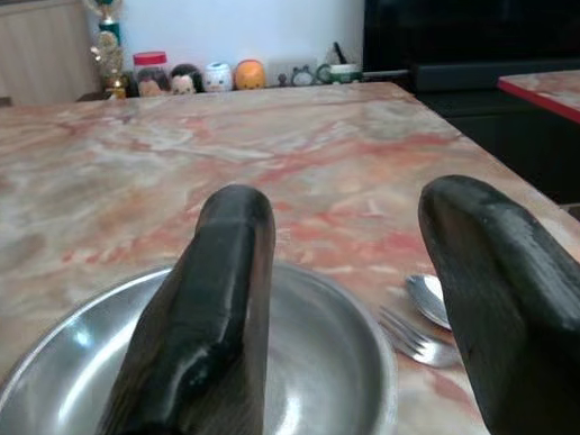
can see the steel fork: yes
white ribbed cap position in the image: not in view
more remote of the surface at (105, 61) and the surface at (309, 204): surface at (105, 61)
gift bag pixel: not in view
